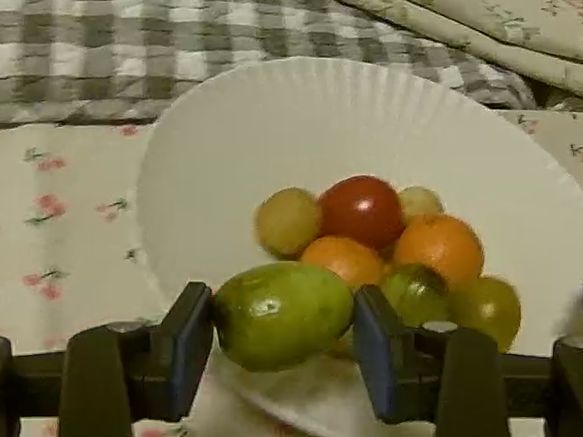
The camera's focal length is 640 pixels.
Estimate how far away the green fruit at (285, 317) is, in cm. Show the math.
Actual size ≈ 2.5 cm
Edge pixels: (273, 263), (297, 365)
Size in the image = √((297 - 273)² + (365 - 263)²) = 105 px
Depth = focal length × actual size / size in the image = 640 × 2.5 / 105 = 15.2 cm
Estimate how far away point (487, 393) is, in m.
0.080
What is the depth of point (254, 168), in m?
0.282
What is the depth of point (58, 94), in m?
0.292
